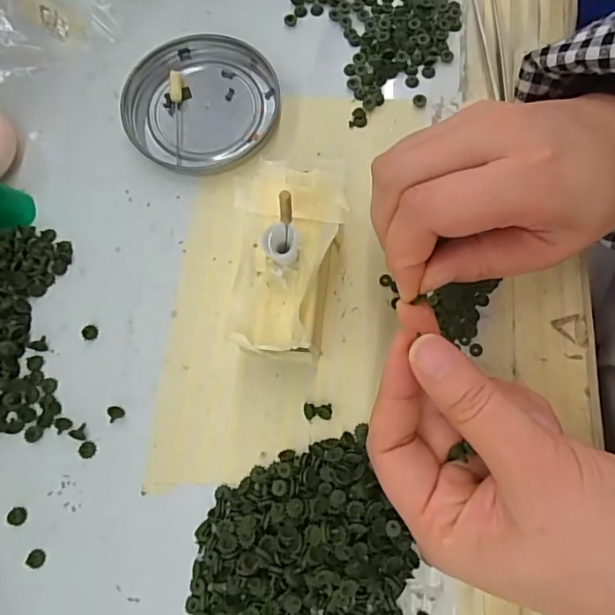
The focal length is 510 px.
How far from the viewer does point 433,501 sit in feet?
0.577

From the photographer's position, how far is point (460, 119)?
0.181 metres

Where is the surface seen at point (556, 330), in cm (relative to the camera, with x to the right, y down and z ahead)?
(11.7, 1.1, 22.8)

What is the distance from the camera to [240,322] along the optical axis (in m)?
0.214

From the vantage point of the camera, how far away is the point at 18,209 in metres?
0.265

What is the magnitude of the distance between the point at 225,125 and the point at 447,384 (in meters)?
0.182

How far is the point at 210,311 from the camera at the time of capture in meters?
0.251

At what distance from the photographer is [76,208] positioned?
270 mm

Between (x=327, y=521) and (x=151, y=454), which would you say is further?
(x=151, y=454)

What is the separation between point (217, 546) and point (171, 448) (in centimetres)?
4.6

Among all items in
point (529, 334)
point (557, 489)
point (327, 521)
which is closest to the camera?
point (557, 489)

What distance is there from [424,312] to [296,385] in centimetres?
7.3

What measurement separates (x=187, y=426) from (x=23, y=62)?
212 millimetres

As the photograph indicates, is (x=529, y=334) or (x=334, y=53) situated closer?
(x=529, y=334)

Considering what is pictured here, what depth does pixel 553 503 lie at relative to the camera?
0.492 ft

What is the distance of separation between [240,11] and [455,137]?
0.180 m

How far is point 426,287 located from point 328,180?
0.069m

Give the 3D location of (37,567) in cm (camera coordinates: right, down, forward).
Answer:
(-11.0, 10.7, 23.3)

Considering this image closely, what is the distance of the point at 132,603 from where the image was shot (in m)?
0.226

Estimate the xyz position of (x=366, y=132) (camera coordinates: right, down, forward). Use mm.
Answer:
(32, -93, 264)

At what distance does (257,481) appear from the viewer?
0.226m

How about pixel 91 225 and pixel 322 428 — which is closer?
pixel 322 428

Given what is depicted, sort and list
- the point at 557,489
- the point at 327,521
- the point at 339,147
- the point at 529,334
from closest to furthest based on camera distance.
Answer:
1. the point at 557,489
2. the point at 327,521
3. the point at 529,334
4. the point at 339,147
